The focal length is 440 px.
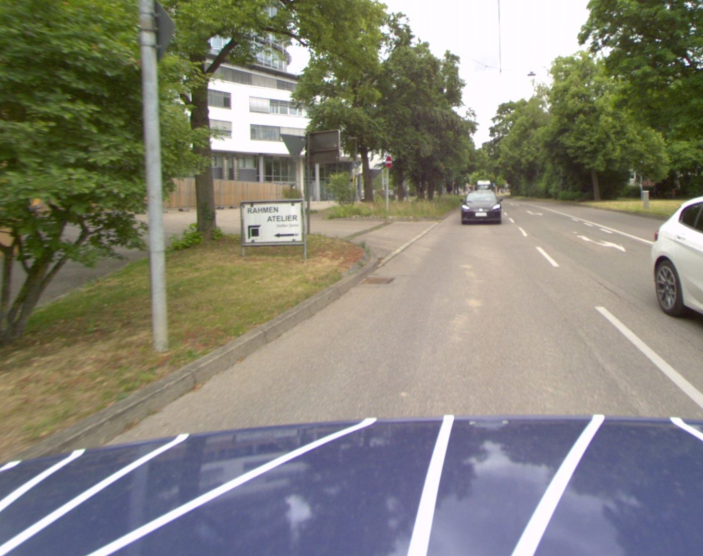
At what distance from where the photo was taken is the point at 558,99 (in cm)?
3187

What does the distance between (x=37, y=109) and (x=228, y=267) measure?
5188 millimetres

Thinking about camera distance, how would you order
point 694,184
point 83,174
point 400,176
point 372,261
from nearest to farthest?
point 83,174 → point 372,261 → point 400,176 → point 694,184

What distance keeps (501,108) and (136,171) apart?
2917 inches

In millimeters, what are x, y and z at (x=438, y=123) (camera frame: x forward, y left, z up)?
(30146, -6260, 10942)

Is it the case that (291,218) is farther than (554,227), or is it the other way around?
(554,227)

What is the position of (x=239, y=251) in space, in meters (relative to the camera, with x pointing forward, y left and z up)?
(8.94, 1.97, 0.54)

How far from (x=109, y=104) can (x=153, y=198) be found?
101cm

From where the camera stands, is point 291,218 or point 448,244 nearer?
point 291,218

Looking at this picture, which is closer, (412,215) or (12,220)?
(12,220)

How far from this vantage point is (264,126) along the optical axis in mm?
57948

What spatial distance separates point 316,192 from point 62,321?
62.4m

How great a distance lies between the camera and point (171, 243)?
36.1 feet

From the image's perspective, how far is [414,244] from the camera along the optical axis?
1336 centimetres

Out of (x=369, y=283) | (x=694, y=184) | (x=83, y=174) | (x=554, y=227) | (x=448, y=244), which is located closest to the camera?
(x=83, y=174)

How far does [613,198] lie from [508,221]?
22.7 meters

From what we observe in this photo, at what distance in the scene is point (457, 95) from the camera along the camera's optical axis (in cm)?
3059

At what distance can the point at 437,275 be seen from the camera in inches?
343

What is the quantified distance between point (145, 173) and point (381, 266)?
20.1ft

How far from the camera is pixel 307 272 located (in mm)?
8340

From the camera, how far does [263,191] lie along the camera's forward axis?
41.5m

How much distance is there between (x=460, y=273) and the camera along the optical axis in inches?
344

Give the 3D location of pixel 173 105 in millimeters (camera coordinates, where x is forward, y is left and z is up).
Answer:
(5209, 1919, 1928)
